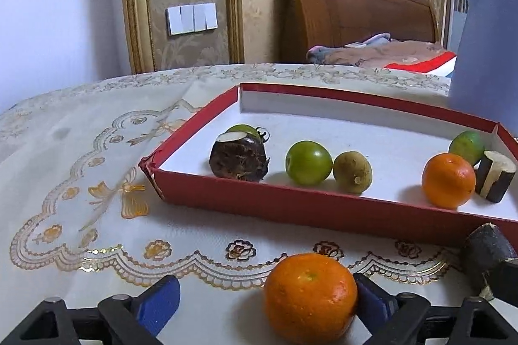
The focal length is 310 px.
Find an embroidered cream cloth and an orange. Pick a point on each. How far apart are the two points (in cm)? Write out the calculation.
Embroidered cream cloth: at (44, 205), depth ≈ 22.3 cm
Orange: at (309, 291), depth ≈ 11.6 cm
Difference in the image plane ≈ 21.2 cm
Depth difference = 22.3 − 11.6 = 10.7 cm
Total distance = √(difference in the image plane² + depth difference²) = √(21.2² + 10.7²) = 23.7 cm
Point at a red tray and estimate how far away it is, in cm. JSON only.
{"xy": [397, 134], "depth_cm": 30.8}
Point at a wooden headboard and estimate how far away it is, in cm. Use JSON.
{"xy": [335, 7], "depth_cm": 113.5}
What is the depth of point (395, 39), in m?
1.514
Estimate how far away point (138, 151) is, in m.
0.293
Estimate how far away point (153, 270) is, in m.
0.172
